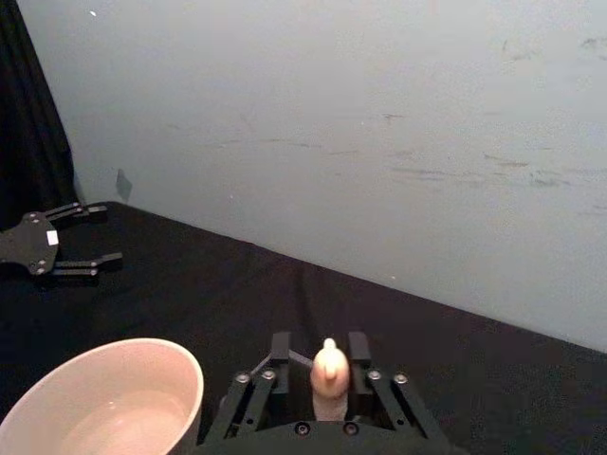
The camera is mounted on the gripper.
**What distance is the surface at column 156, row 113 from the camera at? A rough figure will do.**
It's 0.65 meters away.

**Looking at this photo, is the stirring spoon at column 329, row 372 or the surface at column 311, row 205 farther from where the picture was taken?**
That would be the surface at column 311, row 205.

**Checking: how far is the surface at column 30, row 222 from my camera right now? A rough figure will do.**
Approximately 0.37 meters.

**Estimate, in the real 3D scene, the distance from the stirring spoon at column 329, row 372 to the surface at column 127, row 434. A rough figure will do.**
~0.24 meters

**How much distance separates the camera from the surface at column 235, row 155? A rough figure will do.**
Close to 0.57 meters.

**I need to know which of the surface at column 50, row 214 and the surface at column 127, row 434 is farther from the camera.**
The surface at column 50, row 214, it's more distant.

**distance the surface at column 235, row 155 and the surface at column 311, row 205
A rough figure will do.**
I get 0.15 meters.

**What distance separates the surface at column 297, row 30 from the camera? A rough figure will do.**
Close to 0.44 meters.

